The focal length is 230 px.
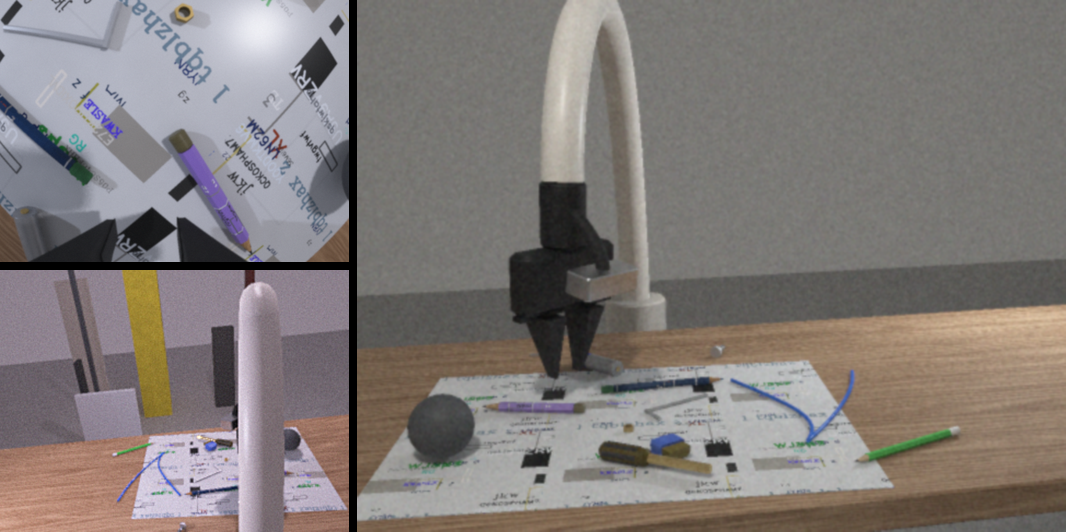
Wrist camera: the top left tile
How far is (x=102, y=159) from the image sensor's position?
12.7cm

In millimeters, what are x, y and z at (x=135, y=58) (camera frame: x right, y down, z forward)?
(-21, -40, 119)

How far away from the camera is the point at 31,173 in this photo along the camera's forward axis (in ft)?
0.410

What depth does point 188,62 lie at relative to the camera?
0.121 metres

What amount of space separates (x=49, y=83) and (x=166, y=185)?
94 mm

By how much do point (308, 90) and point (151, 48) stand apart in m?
0.104

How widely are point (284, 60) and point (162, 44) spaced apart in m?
0.076

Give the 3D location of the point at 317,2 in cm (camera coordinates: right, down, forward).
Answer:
(10.3, -9.0, 12.0)

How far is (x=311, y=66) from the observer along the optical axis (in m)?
0.127

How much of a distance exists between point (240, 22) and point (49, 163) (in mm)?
145

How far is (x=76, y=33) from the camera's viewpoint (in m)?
0.113

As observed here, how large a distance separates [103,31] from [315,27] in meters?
0.138

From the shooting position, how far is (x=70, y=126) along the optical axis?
4.81 inches

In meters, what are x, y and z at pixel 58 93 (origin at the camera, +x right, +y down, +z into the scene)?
(-0.068, -0.022, 0.118)

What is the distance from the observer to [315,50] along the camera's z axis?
0.125 m

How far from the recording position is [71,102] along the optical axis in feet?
0.393

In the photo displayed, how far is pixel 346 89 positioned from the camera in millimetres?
132
